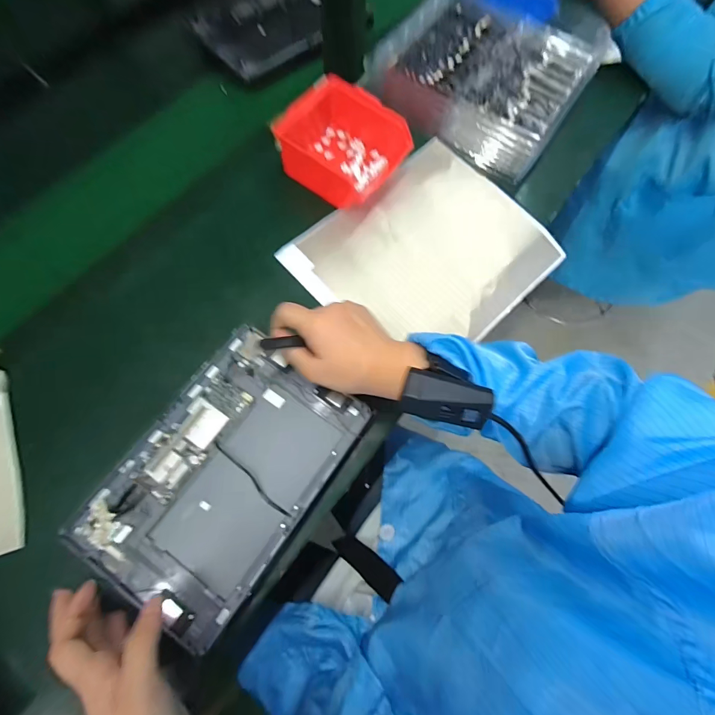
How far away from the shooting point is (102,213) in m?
0.514

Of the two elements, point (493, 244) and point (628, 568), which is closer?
point (628, 568)

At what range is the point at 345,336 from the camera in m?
0.332

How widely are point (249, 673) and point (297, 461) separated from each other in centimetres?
31.6

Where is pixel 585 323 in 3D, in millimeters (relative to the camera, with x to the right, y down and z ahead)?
(788, -117, 1295)

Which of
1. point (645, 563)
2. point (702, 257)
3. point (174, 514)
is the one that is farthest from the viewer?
point (702, 257)

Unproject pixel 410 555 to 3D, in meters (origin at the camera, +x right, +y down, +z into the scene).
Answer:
(0.061, 0.228, 0.433)

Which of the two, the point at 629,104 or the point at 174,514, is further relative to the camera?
the point at 629,104

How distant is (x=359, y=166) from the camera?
1.674 ft

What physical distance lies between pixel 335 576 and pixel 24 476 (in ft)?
1.218

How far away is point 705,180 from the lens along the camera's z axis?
0.671 meters

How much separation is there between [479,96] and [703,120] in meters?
0.461

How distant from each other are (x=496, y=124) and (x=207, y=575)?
1.974 ft

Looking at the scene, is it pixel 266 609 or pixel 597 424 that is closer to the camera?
pixel 597 424

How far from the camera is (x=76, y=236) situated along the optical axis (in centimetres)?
54.3

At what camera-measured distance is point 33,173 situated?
0.754m

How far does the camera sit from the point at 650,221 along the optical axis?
0.756 metres

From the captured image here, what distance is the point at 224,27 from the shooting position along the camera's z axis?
568 mm

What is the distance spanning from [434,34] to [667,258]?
674 mm

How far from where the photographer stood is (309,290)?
0.446 m

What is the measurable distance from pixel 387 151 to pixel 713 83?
49.7 cm

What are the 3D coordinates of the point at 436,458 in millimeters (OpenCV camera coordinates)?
(117, 151, 560)

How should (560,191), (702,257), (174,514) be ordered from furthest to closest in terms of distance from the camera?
(702,257) → (560,191) → (174,514)
